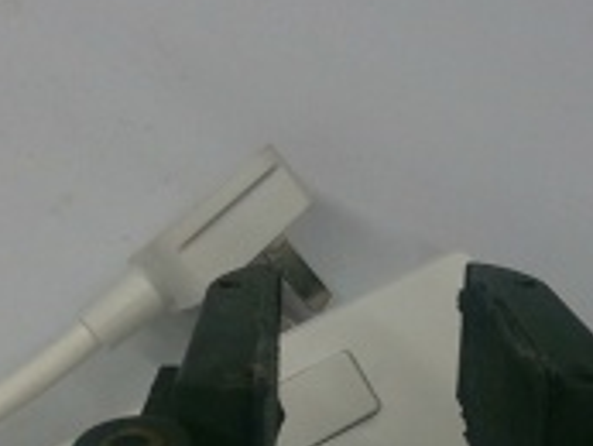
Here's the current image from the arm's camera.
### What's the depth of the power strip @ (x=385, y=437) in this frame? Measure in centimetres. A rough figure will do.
14 cm

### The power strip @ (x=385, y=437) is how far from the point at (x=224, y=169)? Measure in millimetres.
85 mm

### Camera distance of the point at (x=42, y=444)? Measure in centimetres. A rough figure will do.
16 cm

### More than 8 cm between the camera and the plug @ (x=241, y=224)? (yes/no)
Yes

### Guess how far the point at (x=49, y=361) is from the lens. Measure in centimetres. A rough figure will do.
15 cm

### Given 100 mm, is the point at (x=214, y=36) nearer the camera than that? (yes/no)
No

